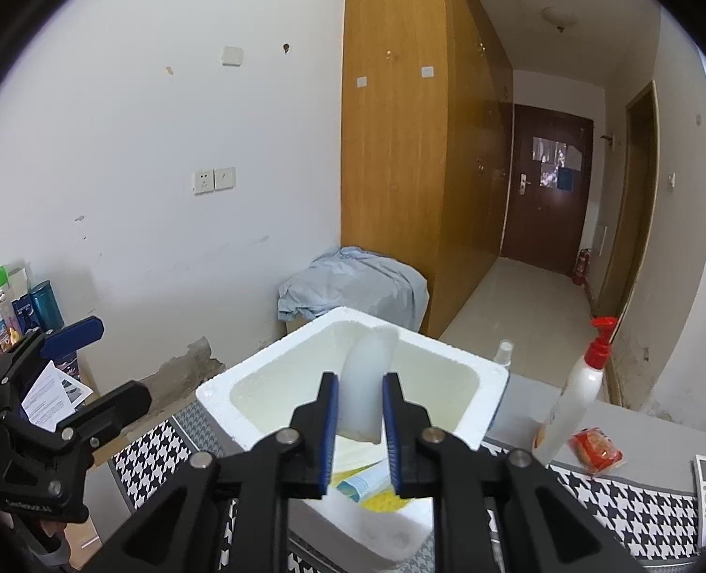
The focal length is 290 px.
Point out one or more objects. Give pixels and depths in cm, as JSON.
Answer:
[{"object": "foam box", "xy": [483, 410], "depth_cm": 16.4}]

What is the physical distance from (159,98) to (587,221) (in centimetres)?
388.9

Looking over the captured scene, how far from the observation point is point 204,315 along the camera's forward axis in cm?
104.7

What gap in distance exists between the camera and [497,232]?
2.868 metres

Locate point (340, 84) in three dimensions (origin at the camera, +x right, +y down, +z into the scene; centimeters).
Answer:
(-7.6, -108.6, 126.4)

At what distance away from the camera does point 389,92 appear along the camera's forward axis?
1.155 metres

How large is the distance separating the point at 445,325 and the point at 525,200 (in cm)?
228.9

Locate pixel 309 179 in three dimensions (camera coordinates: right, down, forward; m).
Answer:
(-0.211, -0.520, 1.323)

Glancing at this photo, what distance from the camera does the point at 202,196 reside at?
91.5cm

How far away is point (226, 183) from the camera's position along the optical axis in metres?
0.978

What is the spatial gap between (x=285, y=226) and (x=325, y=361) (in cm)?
111.4

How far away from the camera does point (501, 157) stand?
2313mm

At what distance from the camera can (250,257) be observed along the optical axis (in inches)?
46.27

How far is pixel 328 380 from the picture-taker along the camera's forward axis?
0.359 ft

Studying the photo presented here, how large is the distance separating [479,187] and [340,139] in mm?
990

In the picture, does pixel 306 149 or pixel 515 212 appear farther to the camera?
pixel 515 212

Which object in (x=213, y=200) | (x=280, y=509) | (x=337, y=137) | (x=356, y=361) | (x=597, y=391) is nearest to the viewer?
(x=280, y=509)

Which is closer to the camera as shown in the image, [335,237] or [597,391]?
[597,391]
